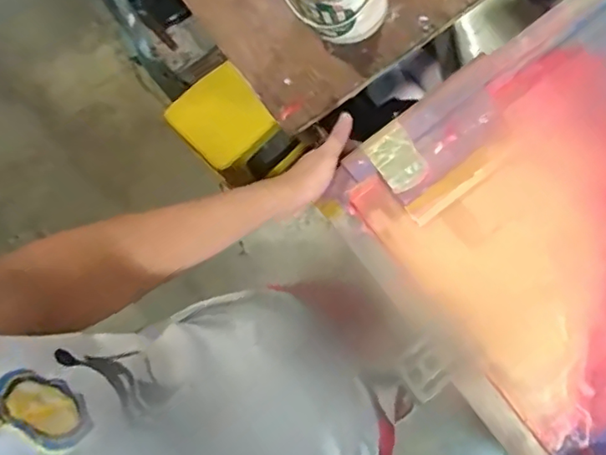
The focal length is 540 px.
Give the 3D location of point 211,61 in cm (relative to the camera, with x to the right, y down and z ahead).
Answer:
(-12.0, -22.7, 76.1)

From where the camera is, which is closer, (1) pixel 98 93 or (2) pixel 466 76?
(2) pixel 466 76

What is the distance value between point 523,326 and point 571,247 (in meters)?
0.099

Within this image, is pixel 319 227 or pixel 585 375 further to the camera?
pixel 319 227

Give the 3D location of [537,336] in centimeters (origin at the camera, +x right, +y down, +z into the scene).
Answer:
(24.3, 11.5, 53.4)

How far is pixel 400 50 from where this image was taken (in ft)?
2.137

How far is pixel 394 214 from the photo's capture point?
0.611 m

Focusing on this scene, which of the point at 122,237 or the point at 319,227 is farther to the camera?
the point at 319,227

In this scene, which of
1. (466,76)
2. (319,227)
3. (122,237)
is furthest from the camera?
(319,227)

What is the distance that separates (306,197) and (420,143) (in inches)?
5.36

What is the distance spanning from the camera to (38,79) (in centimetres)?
203.0

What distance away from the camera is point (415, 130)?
56.2cm

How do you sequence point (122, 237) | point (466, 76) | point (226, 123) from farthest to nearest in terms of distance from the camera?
point (226, 123) > point (466, 76) > point (122, 237)

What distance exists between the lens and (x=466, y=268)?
57.8cm

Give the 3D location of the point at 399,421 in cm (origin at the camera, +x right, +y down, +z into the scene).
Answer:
(25.1, 49.3, 139.0)

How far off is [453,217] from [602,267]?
0.171 m

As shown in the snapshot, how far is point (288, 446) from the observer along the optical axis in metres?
0.445

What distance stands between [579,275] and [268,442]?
1.139 feet

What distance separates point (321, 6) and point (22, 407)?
0.475 metres

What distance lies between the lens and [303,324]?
25.32 inches

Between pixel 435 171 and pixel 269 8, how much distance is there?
1.038ft

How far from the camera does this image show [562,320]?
53.4 centimetres

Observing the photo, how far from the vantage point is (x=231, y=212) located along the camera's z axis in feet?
1.820
